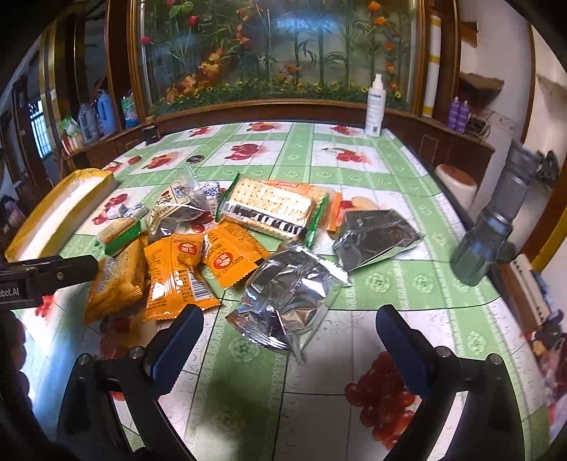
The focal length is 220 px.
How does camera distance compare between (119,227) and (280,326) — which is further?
(119,227)

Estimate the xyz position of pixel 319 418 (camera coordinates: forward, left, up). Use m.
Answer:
(0.106, -0.019, -0.111)

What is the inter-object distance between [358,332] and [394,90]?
138.0 centimetres

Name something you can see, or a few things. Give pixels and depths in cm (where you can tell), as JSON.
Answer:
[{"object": "grey flashlight", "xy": [496, 220]}, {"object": "white spray bottle", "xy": [375, 106], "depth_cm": 43.1}, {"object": "silver foil pack", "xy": [287, 294], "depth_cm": 14.8}, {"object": "cracker pack", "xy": [273, 207], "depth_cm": 21.0}, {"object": "green fruit-print tablecloth", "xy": [372, 284], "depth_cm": 18.2}]

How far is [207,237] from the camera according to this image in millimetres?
202

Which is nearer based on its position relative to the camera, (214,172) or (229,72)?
(214,172)

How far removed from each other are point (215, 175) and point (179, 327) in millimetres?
300

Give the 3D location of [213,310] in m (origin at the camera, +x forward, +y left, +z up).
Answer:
(0.166, 0.061, -0.054)

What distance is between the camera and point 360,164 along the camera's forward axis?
357 mm

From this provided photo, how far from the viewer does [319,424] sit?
103 mm

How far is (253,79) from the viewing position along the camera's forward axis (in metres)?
1.010

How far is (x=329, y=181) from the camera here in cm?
30.8

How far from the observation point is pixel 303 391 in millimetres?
121

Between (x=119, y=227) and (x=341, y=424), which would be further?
(x=119, y=227)

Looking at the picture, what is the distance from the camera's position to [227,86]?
103.8 cm

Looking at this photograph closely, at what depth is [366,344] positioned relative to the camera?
143 millimetres

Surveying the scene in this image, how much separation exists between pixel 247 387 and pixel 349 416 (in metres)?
0.071

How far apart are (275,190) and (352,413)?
204mm
